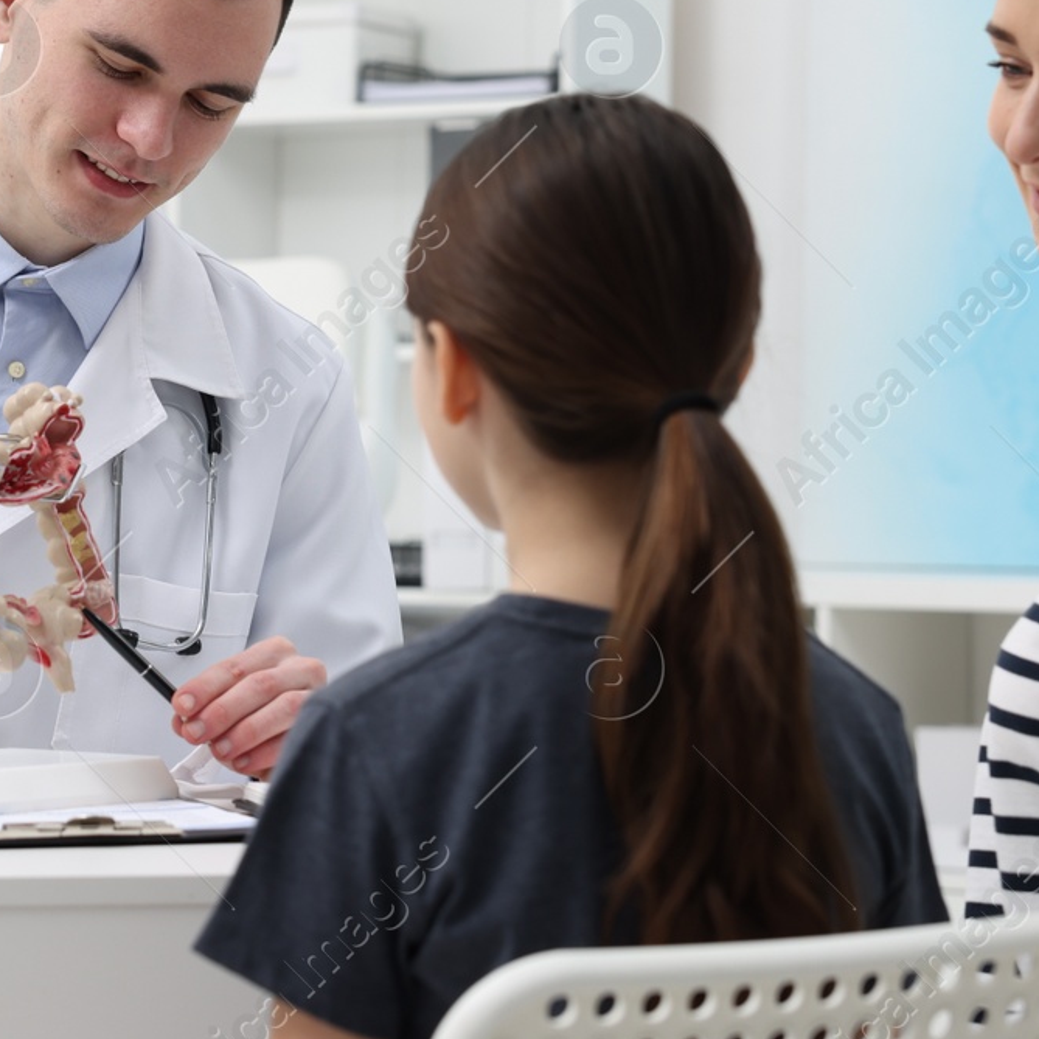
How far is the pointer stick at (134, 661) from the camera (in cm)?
156.7
